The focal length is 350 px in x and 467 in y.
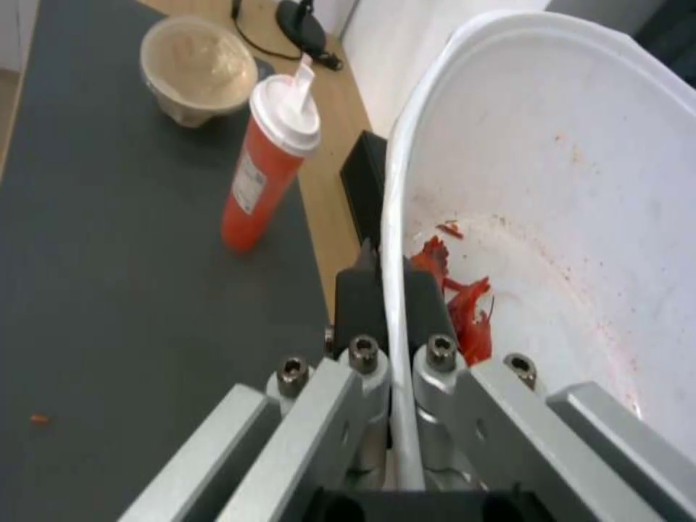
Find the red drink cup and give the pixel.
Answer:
(267, 170)

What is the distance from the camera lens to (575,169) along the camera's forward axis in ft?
0.637

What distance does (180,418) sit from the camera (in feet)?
1.258

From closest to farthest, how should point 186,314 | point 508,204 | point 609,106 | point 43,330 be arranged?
point 609,106, point 508,204, point 43,330, point 186,314

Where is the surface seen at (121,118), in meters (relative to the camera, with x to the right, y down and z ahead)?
(-0.334, -0.158, 0.514)

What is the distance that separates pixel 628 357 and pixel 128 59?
2.303 ft

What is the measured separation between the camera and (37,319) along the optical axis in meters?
0.353

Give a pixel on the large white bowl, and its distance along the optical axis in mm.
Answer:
(552, 180), 200 mm

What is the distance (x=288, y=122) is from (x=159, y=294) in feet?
0.736

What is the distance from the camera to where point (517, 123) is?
0.184 metres

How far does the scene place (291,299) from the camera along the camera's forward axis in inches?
21.20

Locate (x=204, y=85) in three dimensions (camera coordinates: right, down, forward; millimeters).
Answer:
(-255, -233, 620)

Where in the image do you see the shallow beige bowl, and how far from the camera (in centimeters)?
(196, 69), 61.2 centimeters

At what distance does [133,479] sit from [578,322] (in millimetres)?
393

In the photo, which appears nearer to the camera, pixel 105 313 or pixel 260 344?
pixel 105 313

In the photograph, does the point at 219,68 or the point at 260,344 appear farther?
the point at 219,68

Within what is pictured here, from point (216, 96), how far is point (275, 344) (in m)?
0.363

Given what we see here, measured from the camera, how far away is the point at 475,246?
207 millimetres

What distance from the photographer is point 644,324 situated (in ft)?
0.638

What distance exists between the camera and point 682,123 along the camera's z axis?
0.166m
